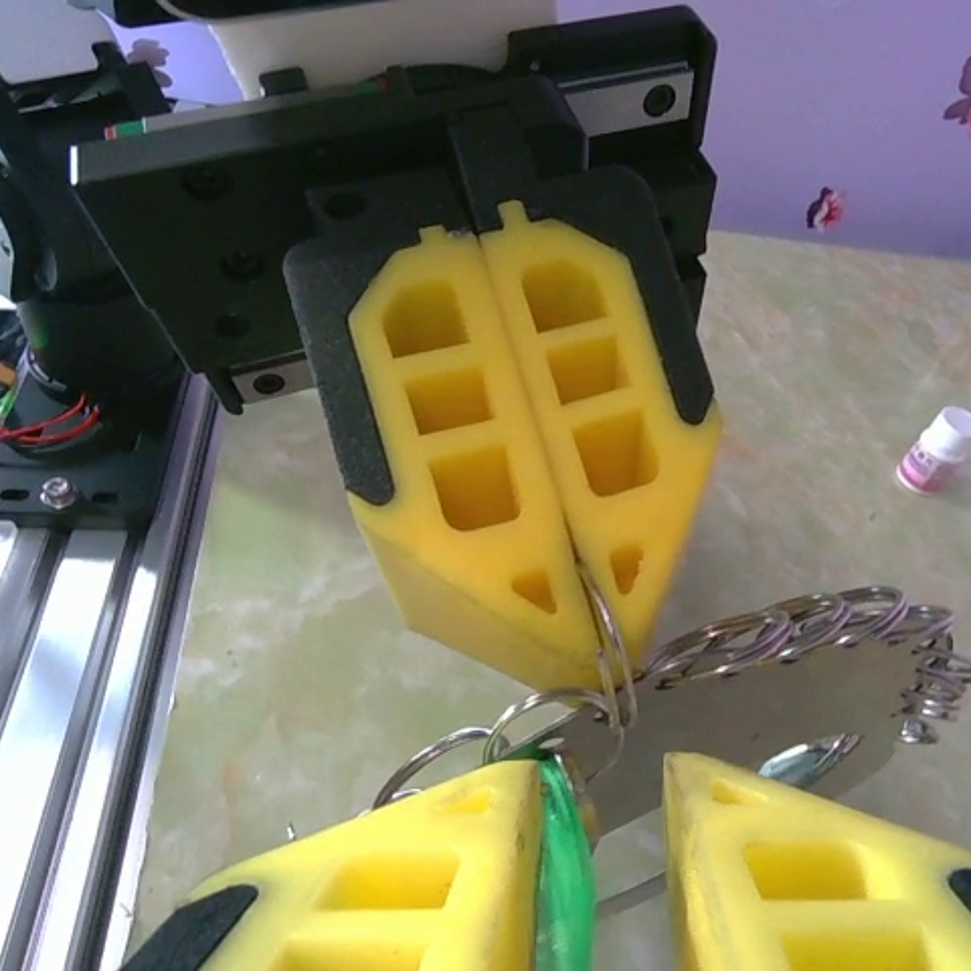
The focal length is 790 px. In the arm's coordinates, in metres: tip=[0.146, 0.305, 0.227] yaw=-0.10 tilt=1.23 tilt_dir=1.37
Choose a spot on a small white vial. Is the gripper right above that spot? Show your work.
Small white vial: pixel (937, 452)
Where the gripper would land: below the picture
Error right in the picture ~ 0.252 m
Error up in the picture ~ 0.299 m
Picture right, in the arm's axes = (cos(yaw), sin(yaw)) = (cos(-0.10), sin(-0.10)) = (0.995, -0.100)
Picture up, in the arm's axes = (-sin(yaw), cos(yaw)) = (0.100, 0.995)
Move = error right * picture right + error up * picture up = 0.252 * (0.995, -0.100) + 0.299 * (0.100, 0.995) = (0.281, 0.272) m
New position = tip + move = (0.146, 0.305) + (0.281, 0.272) = (0.427, 0.577) m
Distance to move = sqrt(0.281**2 + 0.272**2) = 0.391 m
Lined up (within 0.02 m)? 0.391 >= 0.02, so no
